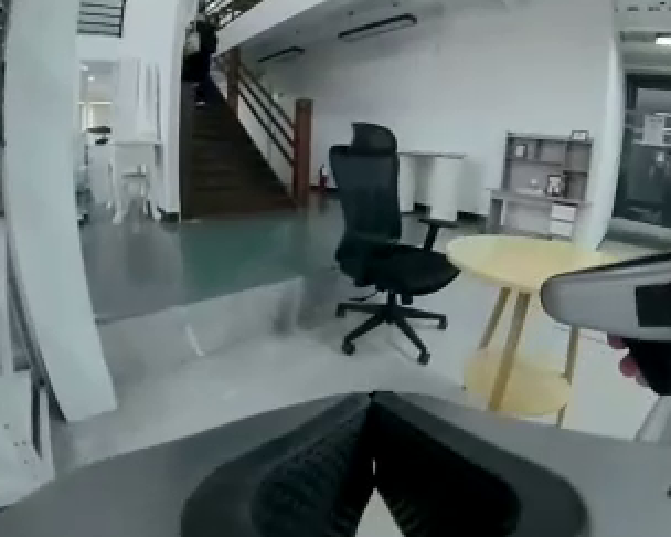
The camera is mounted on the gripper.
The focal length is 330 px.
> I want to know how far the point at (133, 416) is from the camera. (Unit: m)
From the viewpoint of this photo, the point at (133, 416) is 1.170 m away.
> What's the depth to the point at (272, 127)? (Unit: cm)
The point at (272, 127) lies at roughly 442.5 cm from the camera.
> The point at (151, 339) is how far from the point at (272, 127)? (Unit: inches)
The point at (151, 339) lies at a distance from the point at (272, 127) of about 150.2 in.
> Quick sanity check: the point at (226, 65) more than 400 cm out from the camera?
yes
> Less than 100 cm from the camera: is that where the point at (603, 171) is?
no
